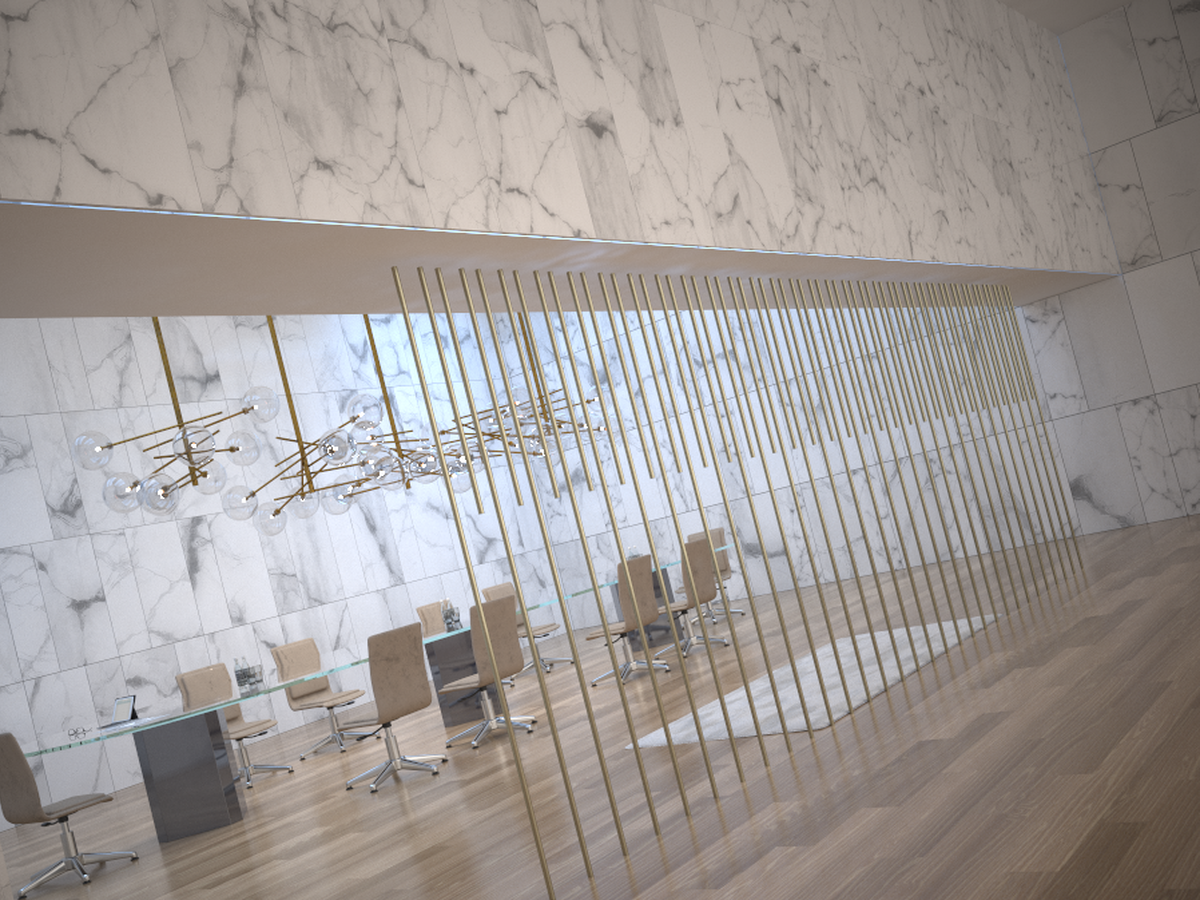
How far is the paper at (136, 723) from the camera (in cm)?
739.0
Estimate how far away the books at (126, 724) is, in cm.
745.4
